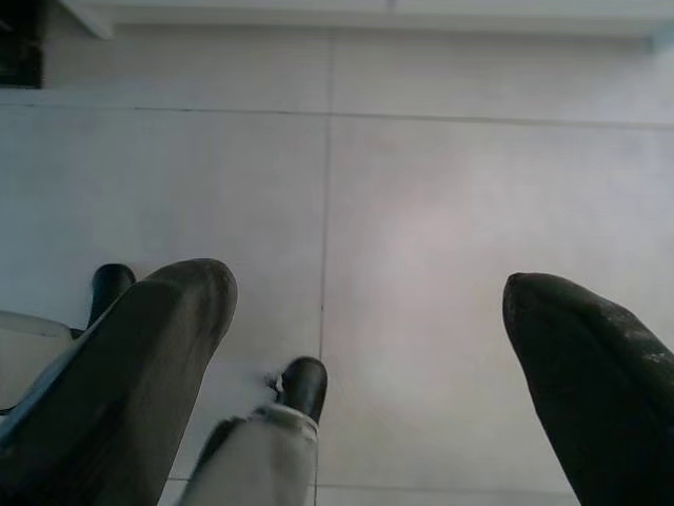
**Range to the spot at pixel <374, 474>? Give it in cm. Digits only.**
63.2

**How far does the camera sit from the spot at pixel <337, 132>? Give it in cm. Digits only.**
65.4

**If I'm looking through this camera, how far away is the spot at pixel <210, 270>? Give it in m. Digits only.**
0.093

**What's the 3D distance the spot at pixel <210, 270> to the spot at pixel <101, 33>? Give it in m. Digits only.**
0.803

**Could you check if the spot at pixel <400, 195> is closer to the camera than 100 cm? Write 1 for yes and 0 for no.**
1

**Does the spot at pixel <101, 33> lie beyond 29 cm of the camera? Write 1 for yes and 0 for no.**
1

